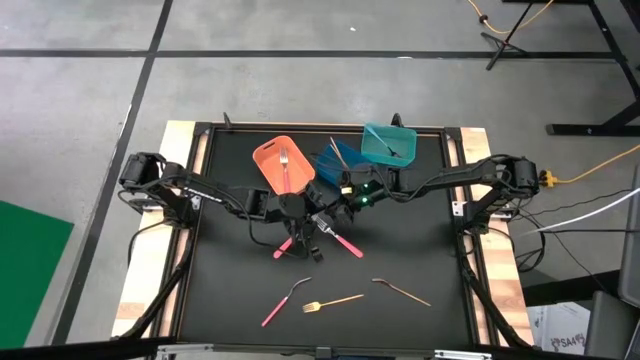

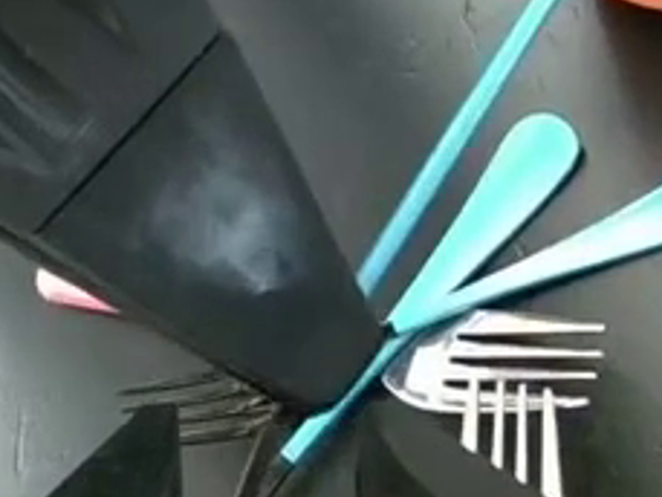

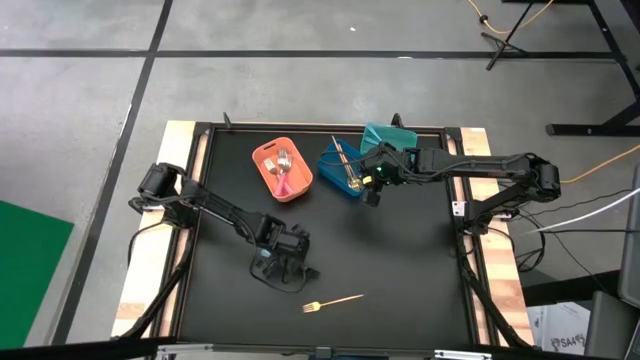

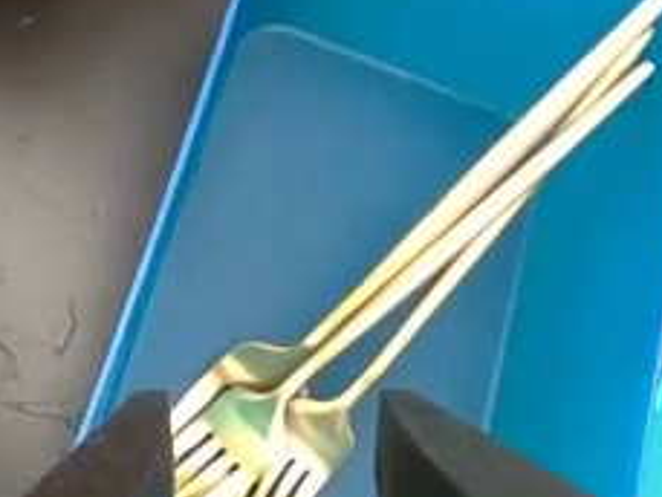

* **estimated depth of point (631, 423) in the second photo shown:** 219 millimeters
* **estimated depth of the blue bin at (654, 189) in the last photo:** 268 millimeters
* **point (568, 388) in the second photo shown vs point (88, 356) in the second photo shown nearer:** Point (568, 388) in the second photo shown
